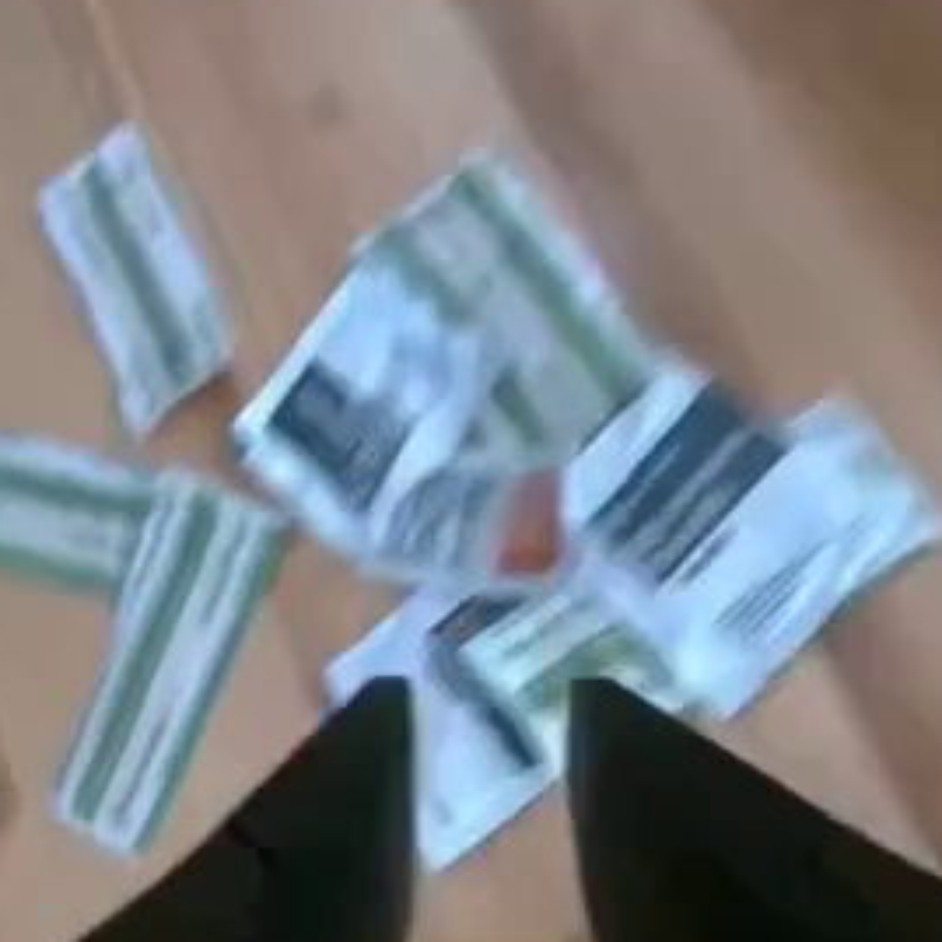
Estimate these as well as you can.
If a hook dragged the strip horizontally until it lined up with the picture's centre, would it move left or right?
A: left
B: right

B

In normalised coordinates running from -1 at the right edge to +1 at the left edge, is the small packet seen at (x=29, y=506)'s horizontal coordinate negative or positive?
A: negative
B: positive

B

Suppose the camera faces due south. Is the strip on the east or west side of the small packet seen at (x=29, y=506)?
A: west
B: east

A

